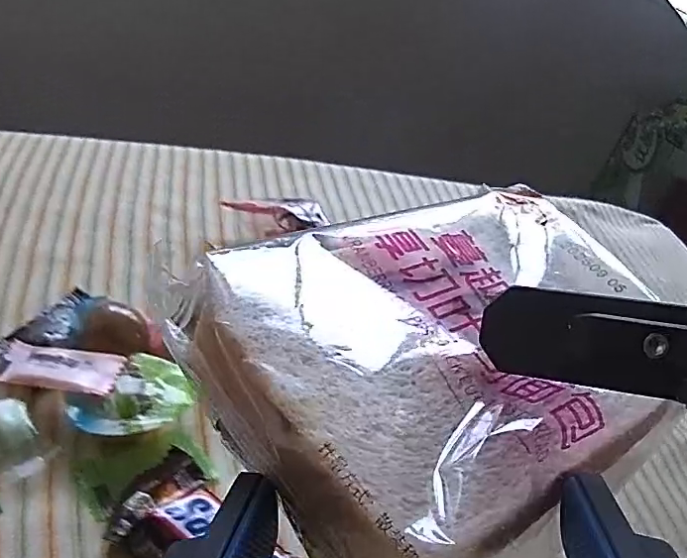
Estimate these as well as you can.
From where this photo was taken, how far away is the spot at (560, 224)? 16.9 centimeters
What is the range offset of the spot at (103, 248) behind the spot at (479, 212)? 11.4 centimeters
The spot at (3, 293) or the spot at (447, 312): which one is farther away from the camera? The spot at (3, 293)
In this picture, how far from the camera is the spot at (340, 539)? 10.4 centimeters
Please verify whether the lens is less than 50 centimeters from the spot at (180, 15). No
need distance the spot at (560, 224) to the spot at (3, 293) 22.2 centimeters
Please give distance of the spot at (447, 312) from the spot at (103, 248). 20.0 centimeters
